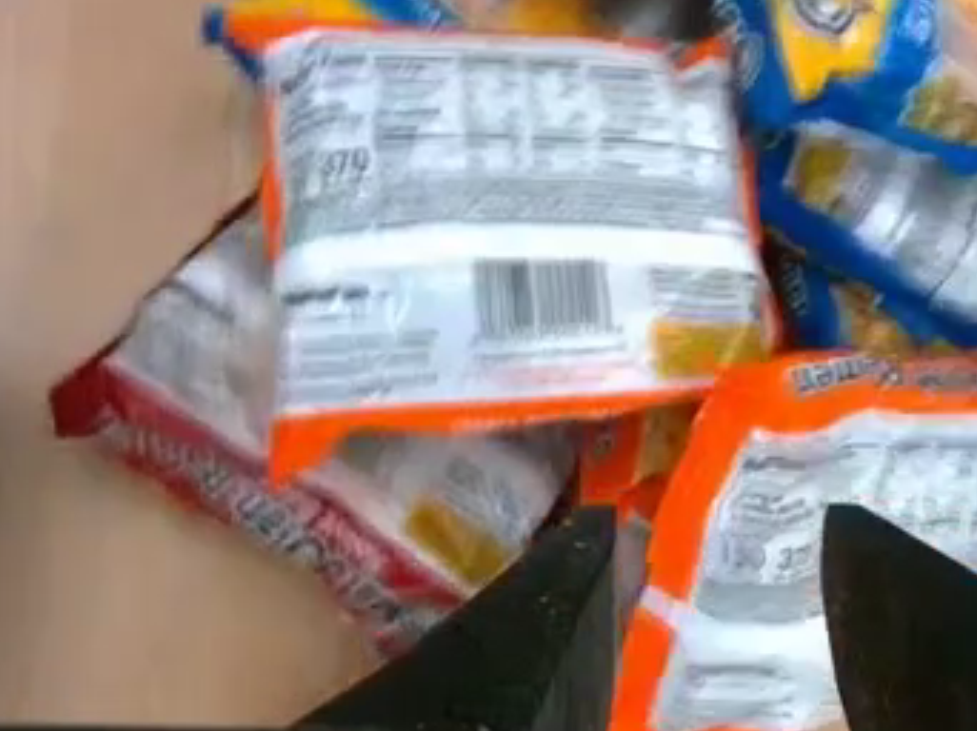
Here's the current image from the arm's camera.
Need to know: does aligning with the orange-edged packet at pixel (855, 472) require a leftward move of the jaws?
no
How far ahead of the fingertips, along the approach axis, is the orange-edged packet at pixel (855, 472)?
~0.111 m
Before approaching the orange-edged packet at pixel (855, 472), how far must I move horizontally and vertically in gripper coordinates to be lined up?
right by 0.045 m / down by 0.045 m
